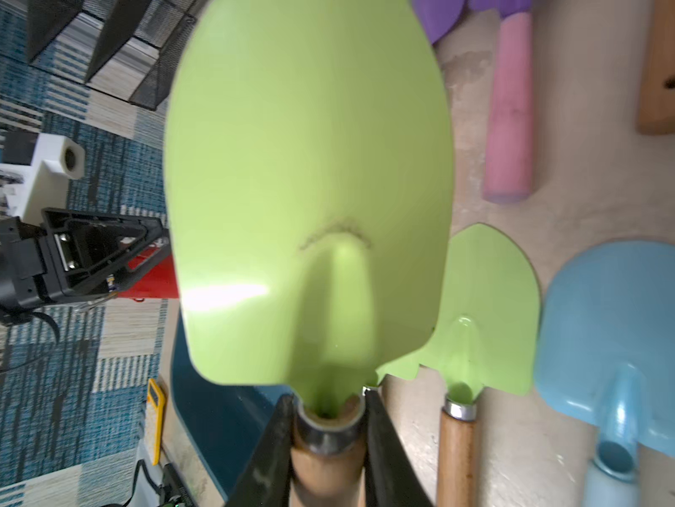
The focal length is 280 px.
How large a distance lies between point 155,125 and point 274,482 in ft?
2.69

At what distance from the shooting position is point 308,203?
2.07 inches

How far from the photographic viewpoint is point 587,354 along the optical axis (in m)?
0.14

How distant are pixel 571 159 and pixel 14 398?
896 millimetres

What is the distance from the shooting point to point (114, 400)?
643 mm

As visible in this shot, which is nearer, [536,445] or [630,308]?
[630,308]

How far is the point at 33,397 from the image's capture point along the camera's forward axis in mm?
544

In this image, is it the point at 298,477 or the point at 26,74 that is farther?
the point at 26,74

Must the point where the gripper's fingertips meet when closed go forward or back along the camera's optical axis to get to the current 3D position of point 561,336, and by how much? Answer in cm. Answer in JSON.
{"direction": "forward", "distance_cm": 5.9}

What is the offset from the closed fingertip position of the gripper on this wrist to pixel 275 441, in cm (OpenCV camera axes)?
(-1.2, -0.6, -2.4)

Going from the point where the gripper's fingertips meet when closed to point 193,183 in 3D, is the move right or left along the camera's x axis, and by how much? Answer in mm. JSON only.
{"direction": "left", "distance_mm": 25}

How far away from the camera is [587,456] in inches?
6.09

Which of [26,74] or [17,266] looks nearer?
[17,266]

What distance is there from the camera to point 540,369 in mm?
159

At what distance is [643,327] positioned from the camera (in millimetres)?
136

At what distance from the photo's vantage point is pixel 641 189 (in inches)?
5.92

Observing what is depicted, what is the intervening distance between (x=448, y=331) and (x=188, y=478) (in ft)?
1.71

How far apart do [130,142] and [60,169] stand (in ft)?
1.55

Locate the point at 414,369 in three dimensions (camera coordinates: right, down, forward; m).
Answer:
(0.056, 0.079, 0.212)

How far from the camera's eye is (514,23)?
0.17m

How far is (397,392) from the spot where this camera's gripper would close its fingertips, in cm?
15.3

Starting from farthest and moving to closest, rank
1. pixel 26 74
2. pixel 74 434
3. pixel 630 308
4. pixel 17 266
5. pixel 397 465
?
pixel 74 434
pixel 26 74
pixel 17 266
pixel 630 308
pixel 397 465

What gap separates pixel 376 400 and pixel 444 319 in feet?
0.43

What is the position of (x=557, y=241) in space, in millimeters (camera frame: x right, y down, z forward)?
(128, -7, 171)

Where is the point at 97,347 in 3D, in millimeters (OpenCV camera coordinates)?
(-538, 195, 613)

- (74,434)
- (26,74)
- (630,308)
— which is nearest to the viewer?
(630,308)

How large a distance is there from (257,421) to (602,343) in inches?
12.94
